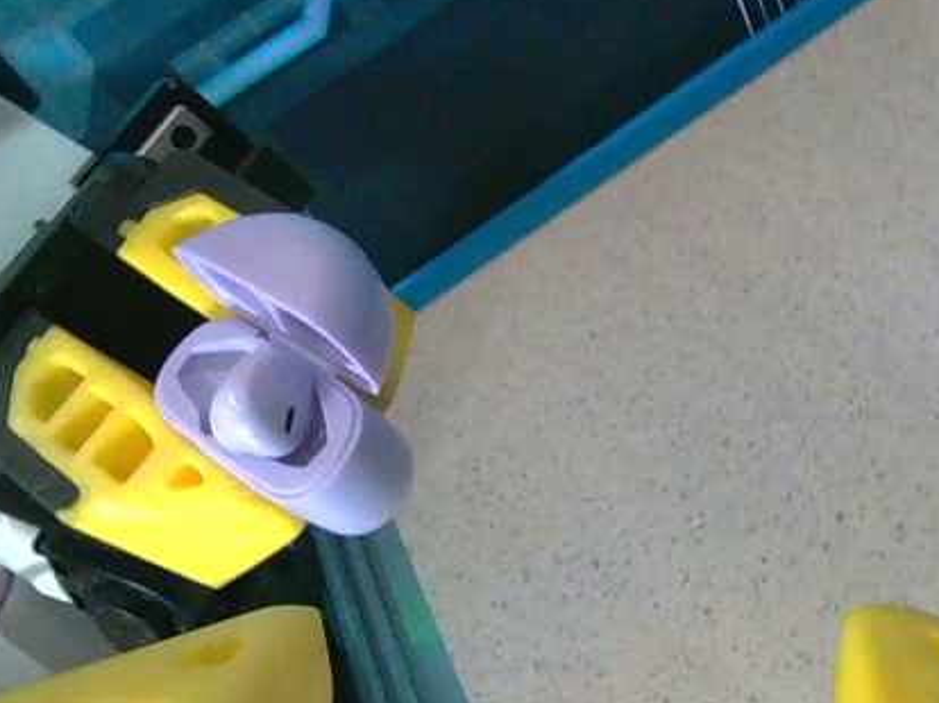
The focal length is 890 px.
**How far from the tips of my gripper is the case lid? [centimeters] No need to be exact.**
7

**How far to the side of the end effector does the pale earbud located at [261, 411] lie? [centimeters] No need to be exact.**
left: 5

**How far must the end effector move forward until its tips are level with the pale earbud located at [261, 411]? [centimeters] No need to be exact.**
4

